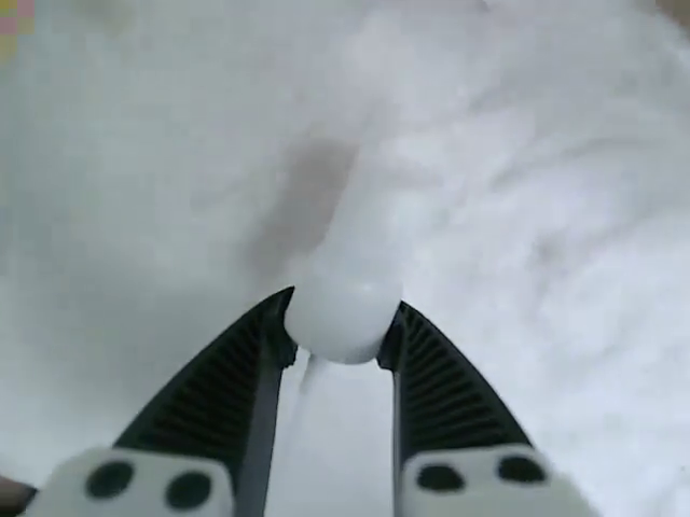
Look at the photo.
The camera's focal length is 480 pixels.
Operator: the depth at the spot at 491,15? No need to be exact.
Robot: 0.11 metres
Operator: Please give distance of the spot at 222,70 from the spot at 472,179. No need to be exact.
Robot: 0.07 metres
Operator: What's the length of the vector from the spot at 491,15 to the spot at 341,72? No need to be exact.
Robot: 0.04 metres
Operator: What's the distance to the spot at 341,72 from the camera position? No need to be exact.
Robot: 0.12 metres
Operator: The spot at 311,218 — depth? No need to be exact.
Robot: 0.13 metres
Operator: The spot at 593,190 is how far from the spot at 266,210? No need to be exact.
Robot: 0.09 metres
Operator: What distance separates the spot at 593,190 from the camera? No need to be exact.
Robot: 0.13 metres
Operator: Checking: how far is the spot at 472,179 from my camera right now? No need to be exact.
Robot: 0.13 metres
